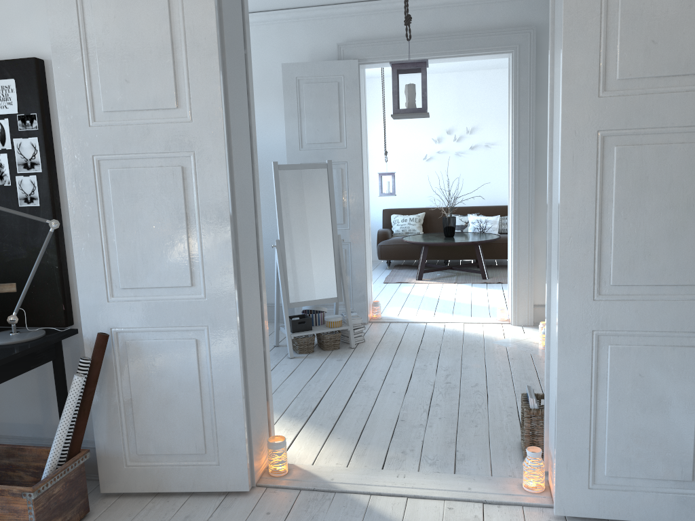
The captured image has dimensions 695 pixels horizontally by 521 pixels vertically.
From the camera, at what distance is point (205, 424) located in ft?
8.52

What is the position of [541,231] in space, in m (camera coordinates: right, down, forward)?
(1.67, -0.34, 5.18)

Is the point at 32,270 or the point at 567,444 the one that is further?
the point at 32,270

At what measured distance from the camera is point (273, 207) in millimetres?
5641

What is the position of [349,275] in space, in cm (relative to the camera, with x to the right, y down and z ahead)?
(2, 3, 548)

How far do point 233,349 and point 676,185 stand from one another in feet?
5.87

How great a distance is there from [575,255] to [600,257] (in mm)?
88

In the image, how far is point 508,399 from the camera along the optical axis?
362 cm

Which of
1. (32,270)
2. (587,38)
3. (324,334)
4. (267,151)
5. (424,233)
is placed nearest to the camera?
(587,38)

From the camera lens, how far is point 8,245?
2692 millimetres

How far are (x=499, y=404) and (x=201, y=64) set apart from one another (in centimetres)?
247

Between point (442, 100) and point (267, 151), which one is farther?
point (442, 100)

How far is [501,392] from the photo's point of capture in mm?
3737

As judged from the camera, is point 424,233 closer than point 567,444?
No

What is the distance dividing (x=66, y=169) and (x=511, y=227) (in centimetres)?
378

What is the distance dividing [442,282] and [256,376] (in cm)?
503

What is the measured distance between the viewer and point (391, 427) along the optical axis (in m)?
3.29

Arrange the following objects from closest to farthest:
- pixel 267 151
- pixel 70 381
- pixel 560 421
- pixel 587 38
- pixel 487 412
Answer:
1. pixel 587 38
2. pixel 560 421
3. pixel 70 381
4. pixel 487 412
5. pixel 267 151

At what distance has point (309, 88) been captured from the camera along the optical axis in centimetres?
523

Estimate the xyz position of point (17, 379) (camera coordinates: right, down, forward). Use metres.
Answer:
(-1.57, 0.52, 2.87)

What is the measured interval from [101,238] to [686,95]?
225 cm

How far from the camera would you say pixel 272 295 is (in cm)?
578

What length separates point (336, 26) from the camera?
5.25 meters
